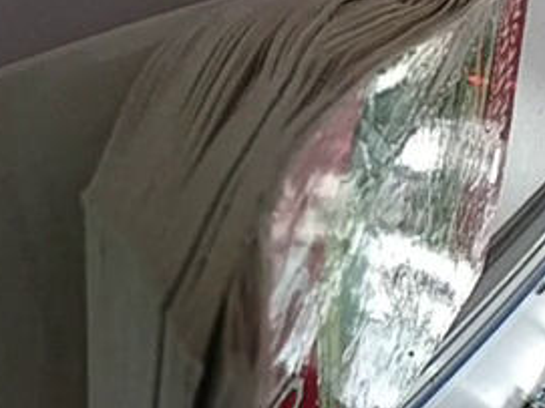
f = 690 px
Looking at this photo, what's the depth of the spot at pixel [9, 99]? ~0.117 metres
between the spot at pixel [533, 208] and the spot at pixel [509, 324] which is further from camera the spot at pixel [509, 324]
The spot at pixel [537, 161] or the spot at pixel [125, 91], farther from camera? the spot at pixel [537, 161]
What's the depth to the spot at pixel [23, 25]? ~0.114 metres
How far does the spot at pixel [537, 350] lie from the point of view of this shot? ~0.674 metres
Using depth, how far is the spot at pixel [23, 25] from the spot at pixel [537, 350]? ~0.673 metres
